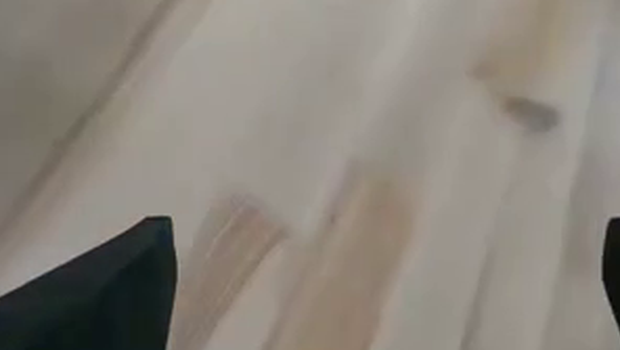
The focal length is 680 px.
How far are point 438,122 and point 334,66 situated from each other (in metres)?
0.065

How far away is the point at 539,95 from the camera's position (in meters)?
0.389

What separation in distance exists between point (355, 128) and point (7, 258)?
0.506 ft

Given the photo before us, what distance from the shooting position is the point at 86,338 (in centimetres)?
7.8

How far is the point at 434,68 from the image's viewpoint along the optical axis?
34.8cm

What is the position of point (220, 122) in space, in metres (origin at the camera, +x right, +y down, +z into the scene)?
(-0.035, -0.021, 0.272)

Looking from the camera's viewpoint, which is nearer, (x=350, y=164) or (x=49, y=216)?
(x=49, y=216)

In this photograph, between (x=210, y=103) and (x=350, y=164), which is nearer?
(x=210, y=103)

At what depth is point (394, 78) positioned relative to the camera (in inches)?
13.02

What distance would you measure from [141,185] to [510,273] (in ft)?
0.616

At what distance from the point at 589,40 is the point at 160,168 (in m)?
0.313

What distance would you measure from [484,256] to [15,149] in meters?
0.215

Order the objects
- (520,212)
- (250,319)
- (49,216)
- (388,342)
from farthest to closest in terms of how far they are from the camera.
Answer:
1. (520,212)
2. (388,342)
3. (250,319)
4. (49,216)

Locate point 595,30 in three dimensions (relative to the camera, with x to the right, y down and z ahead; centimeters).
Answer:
(19.3, -9.8, 44.5)

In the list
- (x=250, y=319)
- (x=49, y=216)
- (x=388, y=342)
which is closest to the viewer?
(x=49, y=216)

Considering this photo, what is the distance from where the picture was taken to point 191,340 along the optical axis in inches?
9.54

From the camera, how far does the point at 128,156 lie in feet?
0.814

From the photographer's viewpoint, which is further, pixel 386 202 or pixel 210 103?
pixel 386 202

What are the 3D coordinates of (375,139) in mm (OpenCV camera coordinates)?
(31, -17, 313)

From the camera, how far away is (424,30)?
351mm

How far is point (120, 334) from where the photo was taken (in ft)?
0.283

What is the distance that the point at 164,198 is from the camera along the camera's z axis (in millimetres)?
251

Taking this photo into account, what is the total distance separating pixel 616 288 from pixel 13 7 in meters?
0.218
